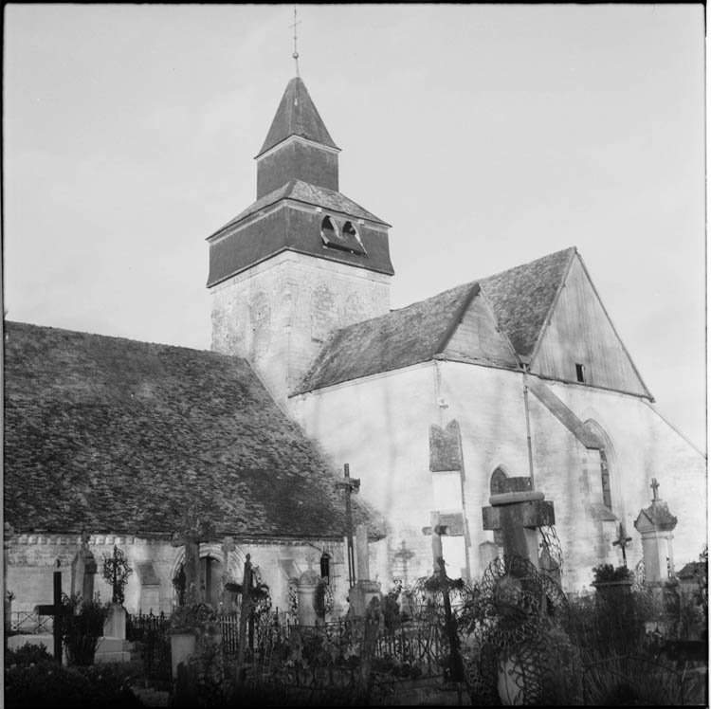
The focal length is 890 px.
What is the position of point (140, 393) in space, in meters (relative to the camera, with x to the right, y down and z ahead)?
(-6.08, 1.11, 25.28)

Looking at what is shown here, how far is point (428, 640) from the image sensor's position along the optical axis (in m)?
13.1

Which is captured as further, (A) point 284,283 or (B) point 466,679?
(A) point 284,283

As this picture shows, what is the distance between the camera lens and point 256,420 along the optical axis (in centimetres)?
2706

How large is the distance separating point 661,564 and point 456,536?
4.97m

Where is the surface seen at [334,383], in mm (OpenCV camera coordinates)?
(-644, 873, 26984)

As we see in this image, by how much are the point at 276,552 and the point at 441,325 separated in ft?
26.5

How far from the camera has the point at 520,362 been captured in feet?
85.9

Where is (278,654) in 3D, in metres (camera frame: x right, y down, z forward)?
(-1.17, 4.54, 13.52)

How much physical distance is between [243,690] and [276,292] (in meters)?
20.6

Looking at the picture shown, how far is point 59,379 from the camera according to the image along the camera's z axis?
2414 centimetres

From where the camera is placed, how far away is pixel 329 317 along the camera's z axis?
30516 mm

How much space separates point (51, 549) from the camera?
18.8 meters

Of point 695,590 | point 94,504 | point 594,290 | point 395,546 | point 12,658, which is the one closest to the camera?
point 12,658

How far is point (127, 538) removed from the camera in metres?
19.8

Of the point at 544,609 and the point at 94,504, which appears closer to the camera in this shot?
the point at 544,609

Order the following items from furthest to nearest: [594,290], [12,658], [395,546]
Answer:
[594,290] > [395,546] > [12,658]

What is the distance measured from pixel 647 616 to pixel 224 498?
36.5 feet

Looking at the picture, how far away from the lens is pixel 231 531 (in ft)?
68.9

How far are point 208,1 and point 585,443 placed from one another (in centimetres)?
1799

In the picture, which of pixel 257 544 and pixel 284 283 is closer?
pixel 257 544

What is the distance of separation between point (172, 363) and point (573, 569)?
13.4m

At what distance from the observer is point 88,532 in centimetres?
1909
